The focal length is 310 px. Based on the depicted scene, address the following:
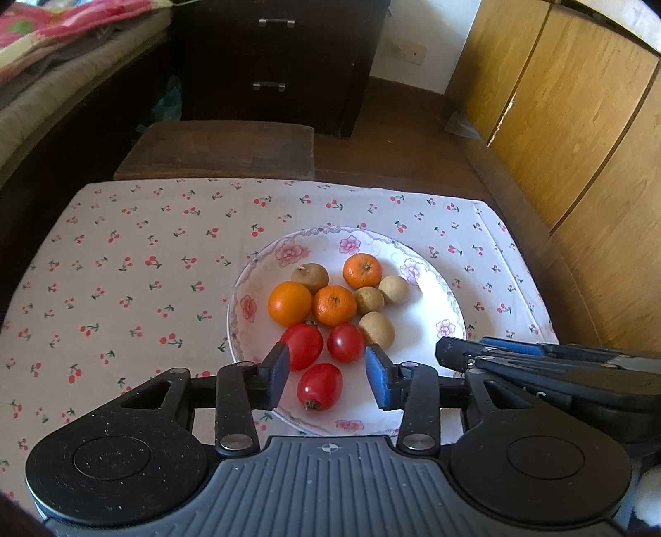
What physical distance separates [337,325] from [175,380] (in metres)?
0.155

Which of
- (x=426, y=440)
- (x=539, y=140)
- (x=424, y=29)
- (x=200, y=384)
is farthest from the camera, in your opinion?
(x=424, y=29)

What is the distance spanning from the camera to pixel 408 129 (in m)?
1.085

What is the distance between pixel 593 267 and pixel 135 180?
0.895 meters

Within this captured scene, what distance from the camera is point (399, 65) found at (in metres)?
1.047

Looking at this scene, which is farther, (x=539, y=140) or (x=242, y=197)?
(x=539, y=140)

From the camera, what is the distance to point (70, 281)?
8.94 inches

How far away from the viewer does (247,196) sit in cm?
33.8

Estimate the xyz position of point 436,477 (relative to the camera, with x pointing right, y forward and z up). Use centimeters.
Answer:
(2.1, 4.9, -3.9)

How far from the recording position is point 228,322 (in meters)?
0.208

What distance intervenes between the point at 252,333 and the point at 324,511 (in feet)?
0.623

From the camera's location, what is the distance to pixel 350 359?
0.735ft

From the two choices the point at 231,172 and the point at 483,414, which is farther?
the point at 231,172

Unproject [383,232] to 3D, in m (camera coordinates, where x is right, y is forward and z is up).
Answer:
(0.060, 0.342, 0.053)

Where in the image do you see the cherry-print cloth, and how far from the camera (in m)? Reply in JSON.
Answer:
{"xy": [123, 268], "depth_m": 0.253}

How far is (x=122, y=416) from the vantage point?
0.199 feet

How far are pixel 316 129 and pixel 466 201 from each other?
2.167 feet

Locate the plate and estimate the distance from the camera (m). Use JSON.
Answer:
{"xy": [430, 285], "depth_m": 0.269}

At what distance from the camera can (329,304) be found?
0.769 feet
